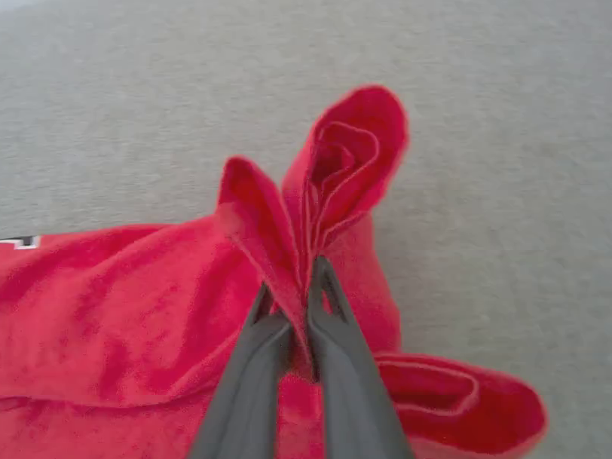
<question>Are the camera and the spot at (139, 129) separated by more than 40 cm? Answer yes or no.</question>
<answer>no</answer>
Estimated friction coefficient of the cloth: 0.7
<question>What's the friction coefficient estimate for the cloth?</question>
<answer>The cloth's friction coefficient is estimated at 0.7.</answer>
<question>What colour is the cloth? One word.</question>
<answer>Red</answer>
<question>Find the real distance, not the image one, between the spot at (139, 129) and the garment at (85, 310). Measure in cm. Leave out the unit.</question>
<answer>11.5</answer>
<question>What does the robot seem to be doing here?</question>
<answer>It seems to be picking up or handling a piece of fabric on a flat surface.</answer>
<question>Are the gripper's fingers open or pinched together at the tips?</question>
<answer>pinched together</answer>
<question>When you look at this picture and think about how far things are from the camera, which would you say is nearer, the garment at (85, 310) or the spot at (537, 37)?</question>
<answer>garment at (85, 310)</answer>
